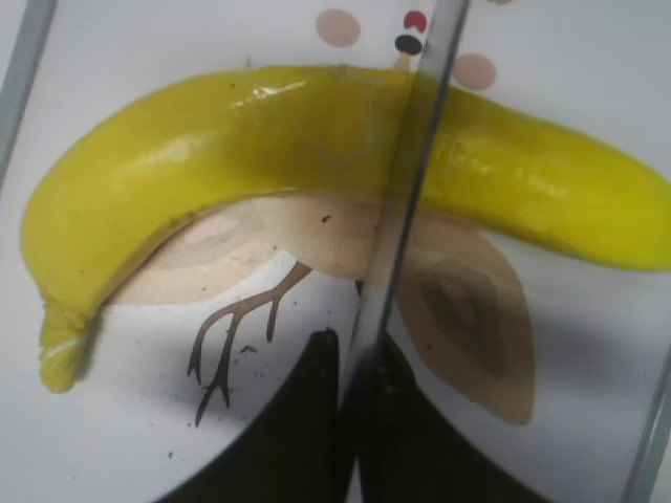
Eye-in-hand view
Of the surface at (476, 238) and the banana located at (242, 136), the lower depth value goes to the banana located at (242, 136).
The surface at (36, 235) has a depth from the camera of 11.7 cm.
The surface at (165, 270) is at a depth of 14.7 cm.
